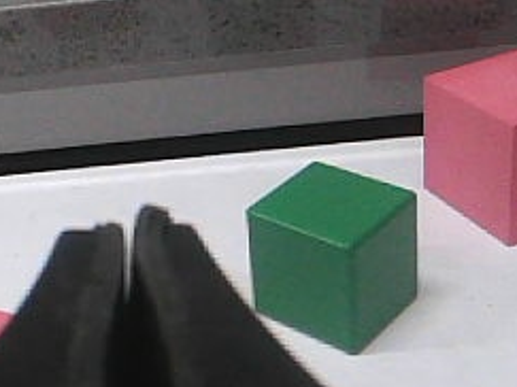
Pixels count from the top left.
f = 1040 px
the green cube at (332, 232) width estimate: 2.6 in
distance camera to the green cube at (332, 232): 15.5 in
